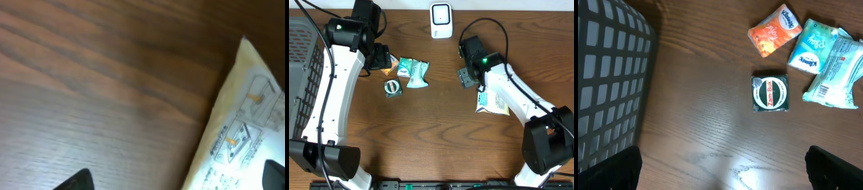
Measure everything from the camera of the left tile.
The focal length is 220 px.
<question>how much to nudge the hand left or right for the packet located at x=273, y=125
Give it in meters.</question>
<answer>0.082 meters to the right</answer>
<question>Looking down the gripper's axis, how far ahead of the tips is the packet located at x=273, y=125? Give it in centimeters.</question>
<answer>7.9 centimeters</answer>
